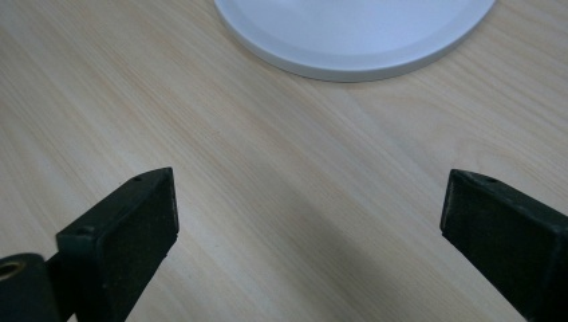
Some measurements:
Input: Estimate depth: pixel (426,121).
Output: 6.9 in
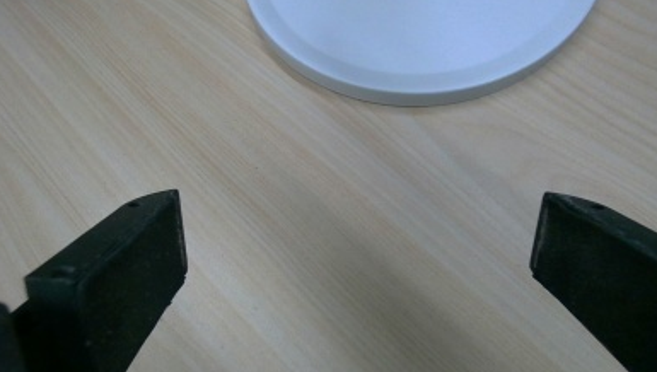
Input: Estimate depth: pixel (557,347).
Output: 6.2 in
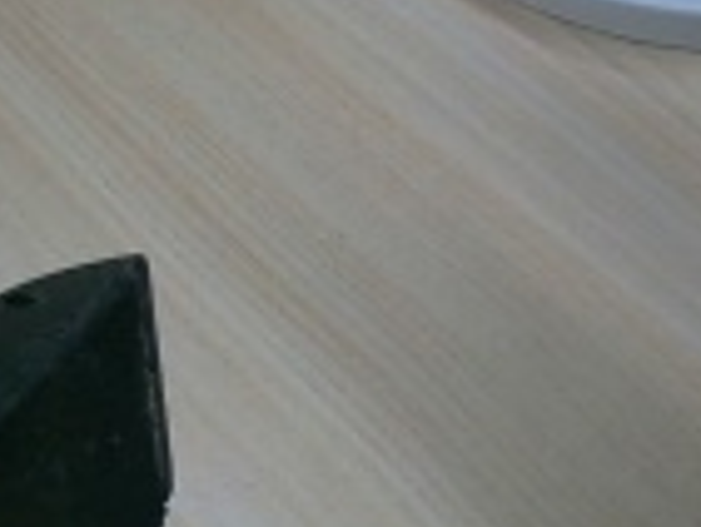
Input: Estimate depth: pixel (559,121).
Output: 7.9 in
